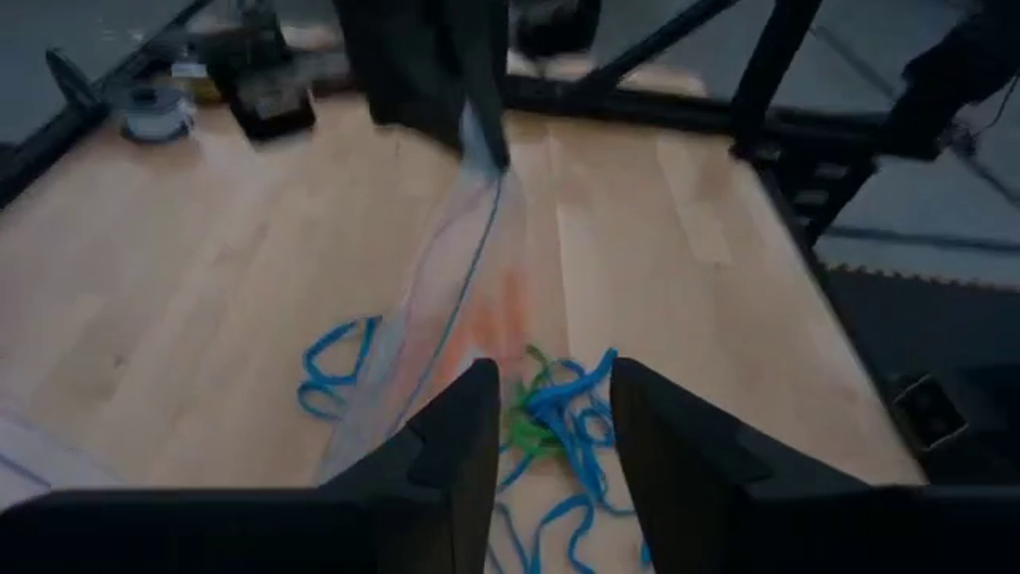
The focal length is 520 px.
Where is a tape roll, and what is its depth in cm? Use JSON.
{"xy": [153, 109], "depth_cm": 49.8}
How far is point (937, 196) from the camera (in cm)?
207.9
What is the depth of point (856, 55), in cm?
297.9
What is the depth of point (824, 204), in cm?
72.9
